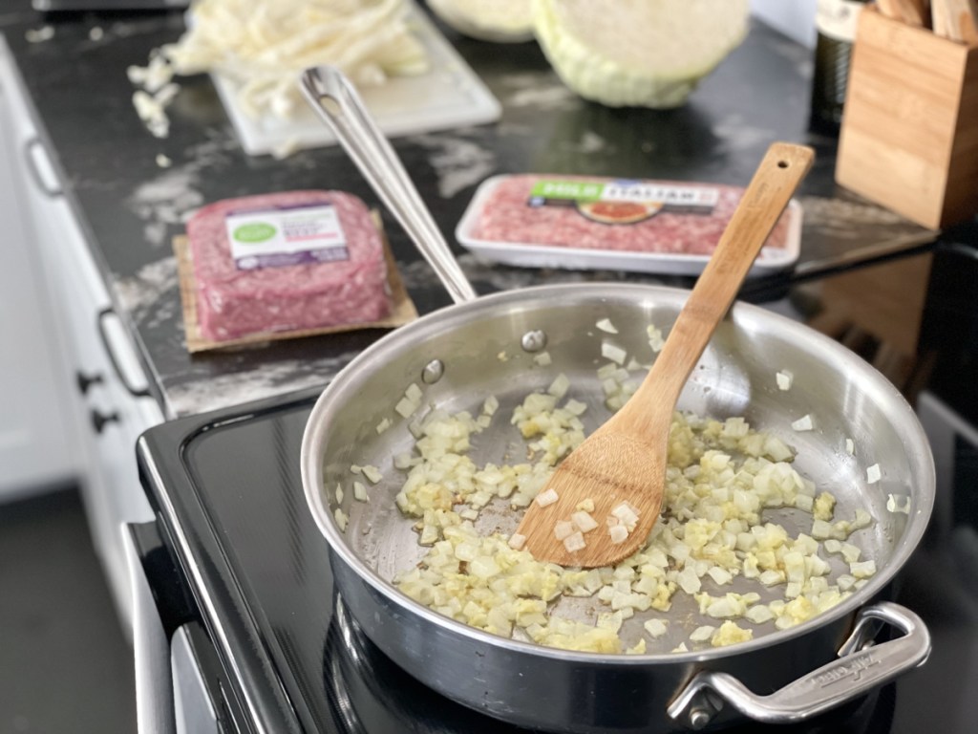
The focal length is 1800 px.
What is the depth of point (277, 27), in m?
1.355
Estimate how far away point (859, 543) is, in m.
0.892
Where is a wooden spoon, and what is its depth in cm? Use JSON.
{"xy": [660, 390], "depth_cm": 92.6}
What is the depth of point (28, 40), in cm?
147.4
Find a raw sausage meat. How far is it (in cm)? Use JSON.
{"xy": [612, 216], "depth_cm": 112.3}
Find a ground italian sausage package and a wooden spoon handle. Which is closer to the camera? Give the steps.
Ground italian sausage package: at (611, 225), depth: about 111.7 cm
Wooden spoon handle: at (728, 269), depth: about 94.4 cm
Compare the depths: 94.4 < 111.7
Closer: wooden spoon handle
